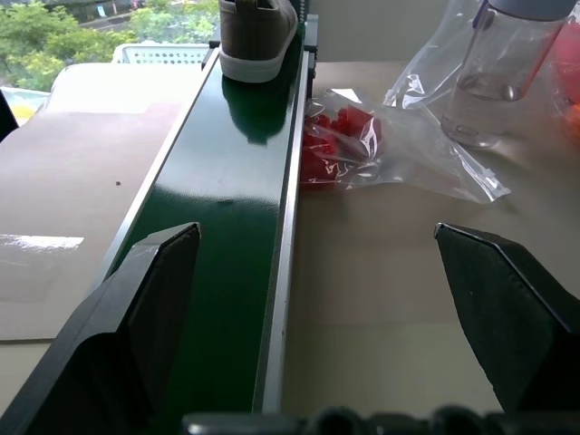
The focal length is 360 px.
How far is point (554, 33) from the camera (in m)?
0.289
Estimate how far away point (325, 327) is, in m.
0.219
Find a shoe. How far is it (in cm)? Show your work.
Pixel: (258, 27)
Endpoints: (221, 41), (290, 41)
Apparent size = 290 - 221 = 69 px
Real size ~ 5.6 cm
Depth = focal length * real size / apparent size = 360 * 5.6 / 69 = 29.2 cm
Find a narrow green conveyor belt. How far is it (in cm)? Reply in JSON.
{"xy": [220, 180], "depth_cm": 21.0}
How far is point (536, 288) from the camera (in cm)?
6.5
